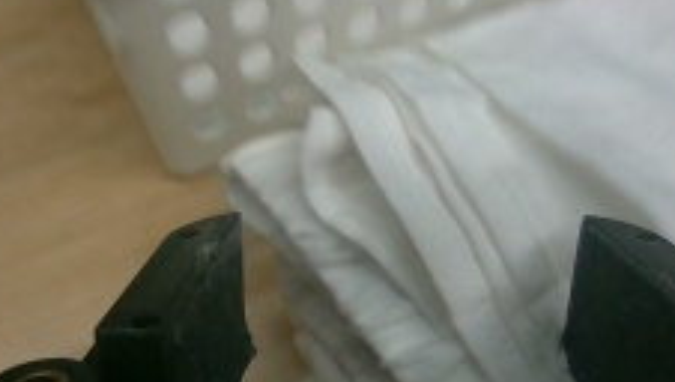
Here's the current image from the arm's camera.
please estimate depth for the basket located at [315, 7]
15.8 cm.

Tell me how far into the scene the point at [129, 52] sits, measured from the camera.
14.5 cm.

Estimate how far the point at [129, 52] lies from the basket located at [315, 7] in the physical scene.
4.4 cm.

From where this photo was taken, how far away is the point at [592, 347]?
9.0 cm.

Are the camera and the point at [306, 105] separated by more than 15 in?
No.

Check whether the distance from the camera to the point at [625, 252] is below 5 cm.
No.

